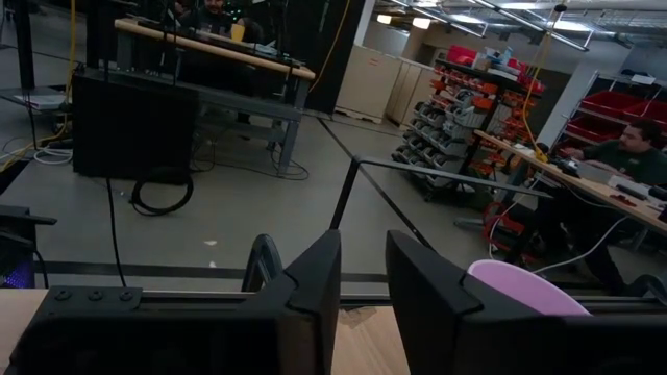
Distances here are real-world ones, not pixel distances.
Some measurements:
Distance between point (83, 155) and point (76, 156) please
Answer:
The vector from point (83, 155) to point (76, 156) has a length of 4cm.
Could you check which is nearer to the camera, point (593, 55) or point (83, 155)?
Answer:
Of point (593, 55) and point (83, 155), the lower depth value goes to point (83, 155).
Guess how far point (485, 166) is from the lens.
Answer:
The z-distance from the camera to point (485, 166) is 360cm.
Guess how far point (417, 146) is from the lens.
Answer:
Relative to the camera, point (417, 146) sits at a depth of 355cm.
